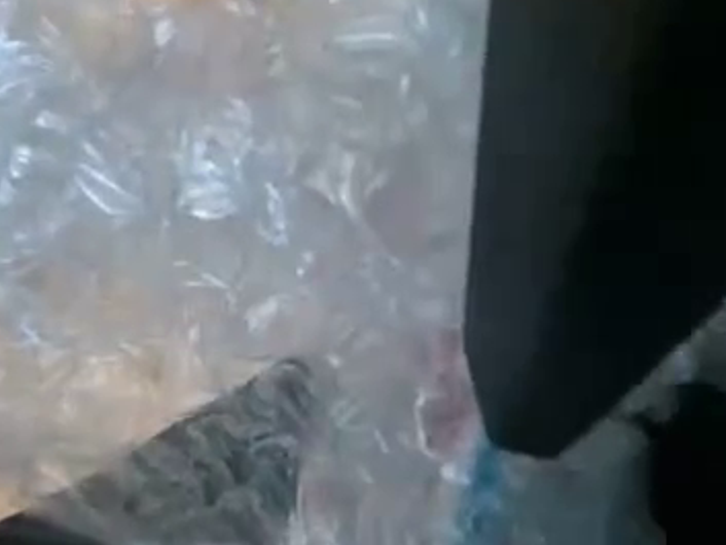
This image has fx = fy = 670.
the spot at pixel (646, 418) further than 4 centimetres from cam
Answer: yep
Judging from the image, how far is the spot at pixel (613, 476) from the spot at pixel (628, 443) in centimeters?
Answer: 0.5 centimetres
What's the z-distance of the spot at pixel (613, 476) from the camera in centimeters?
Answer: 9.4 centimetres
What's the depth of the spot at pixel (628, 443) in this frame in centimeters?
Answer: 9.5 centimetres
Report the depth value at the spot at pixel (652, 474). (in centimeters)
Answer: 9.1 centimetres
How far would I have to move to get from the spot at pixel (652, 474) to the spot at pixel (646, 418) in a straight line in centimeters?
Answer: 0.8 centimetres
